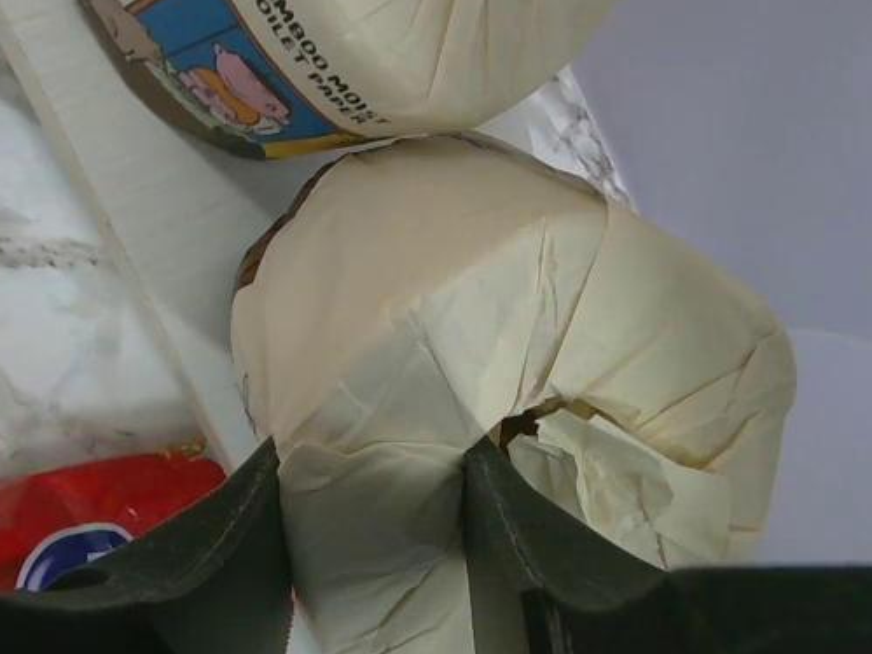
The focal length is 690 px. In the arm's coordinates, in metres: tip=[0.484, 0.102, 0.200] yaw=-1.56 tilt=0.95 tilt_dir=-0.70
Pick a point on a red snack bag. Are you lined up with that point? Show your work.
Red snack bag: at (7, 532)
Where the gripper would land, going straight down: (155, 357)
Gap right in the picture ≈ -0.051 m
Gap up in the picture ≈ -0.053 m
Picture right, in the arm's axes = (cos(yaw), sin(yaw)) = (cos(-1.56), sin(-1.56)) = (0.011, -1.000)
Picture up, in the arm's axes = (-sin(yaw), cos(yaw)) = (1.000, 0.011)
Move = gap right · picture right + gap up · picture up = -0.051 · (0.011, -1.000) + (-0.053) · (1.000, 0.011) = (-0.054, 0.050) m
New position = tip + move = (0.484, 0.102) + (-0.054, 0.050) = (0.430, 0.152) m
Length of the move = √((-0.054)² + 0.050²) = 0.074 m
Lined up (within 0.02 m)? 0.074 ≥ 0.02, so no
